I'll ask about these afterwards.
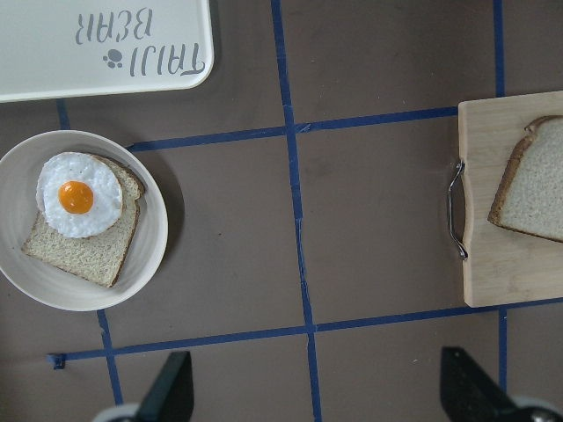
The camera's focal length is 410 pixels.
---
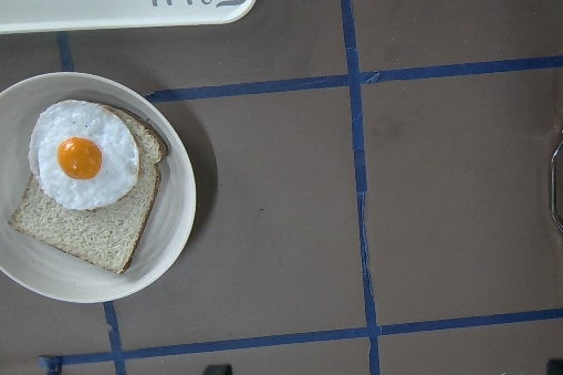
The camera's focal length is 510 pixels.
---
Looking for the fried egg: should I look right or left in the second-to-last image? Left.
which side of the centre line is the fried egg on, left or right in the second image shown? Left.
